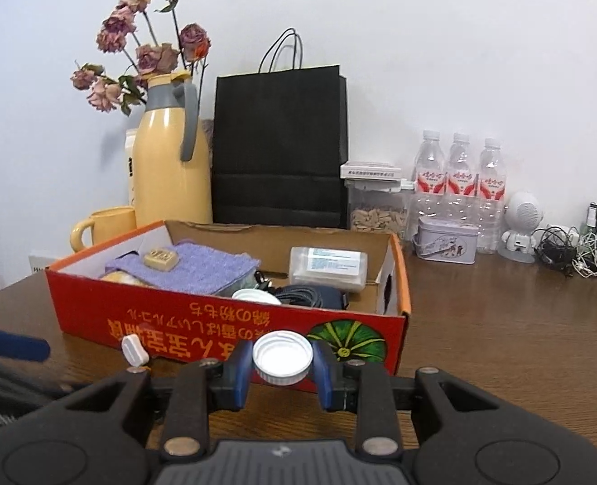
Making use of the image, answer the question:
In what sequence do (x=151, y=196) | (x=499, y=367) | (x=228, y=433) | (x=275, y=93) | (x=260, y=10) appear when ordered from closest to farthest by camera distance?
(x=228, y=433) → (x=499, y=367) → (x=151, y=196) → (x=275, y=93) → (x=260, y=10)

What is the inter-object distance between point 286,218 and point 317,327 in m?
0.43

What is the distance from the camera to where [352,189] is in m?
0.57

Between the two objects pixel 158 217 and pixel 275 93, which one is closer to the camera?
pixel 158 217

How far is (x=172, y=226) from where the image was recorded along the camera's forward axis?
47.5 centimetres

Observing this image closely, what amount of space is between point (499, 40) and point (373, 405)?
0.77m

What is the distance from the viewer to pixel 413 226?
59.4 cm

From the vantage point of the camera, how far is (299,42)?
2.089 ft

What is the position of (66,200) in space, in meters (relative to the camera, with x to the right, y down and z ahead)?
(-0.768, -0.156, 0.925)

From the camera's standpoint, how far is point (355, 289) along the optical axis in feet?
1.18

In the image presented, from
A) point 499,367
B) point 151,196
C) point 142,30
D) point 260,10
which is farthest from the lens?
point 142,30

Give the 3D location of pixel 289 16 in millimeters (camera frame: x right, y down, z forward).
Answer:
(-14, -504, 625)

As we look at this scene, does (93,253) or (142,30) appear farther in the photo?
(142,30)

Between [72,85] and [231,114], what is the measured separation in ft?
2.22

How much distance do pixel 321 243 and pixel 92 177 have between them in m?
0.81

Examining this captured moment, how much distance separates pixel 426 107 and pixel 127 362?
2.164 ft

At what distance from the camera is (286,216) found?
620mm

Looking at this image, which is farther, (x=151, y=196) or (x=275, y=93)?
(x=275, y=93)

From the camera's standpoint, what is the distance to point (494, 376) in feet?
0.77

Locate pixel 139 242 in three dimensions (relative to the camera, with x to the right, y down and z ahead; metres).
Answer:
(-0.210, -0.003, 0.413)

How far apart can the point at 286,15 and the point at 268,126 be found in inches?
11.58

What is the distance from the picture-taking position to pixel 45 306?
33.9 centimetres

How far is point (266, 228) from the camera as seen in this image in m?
0.44
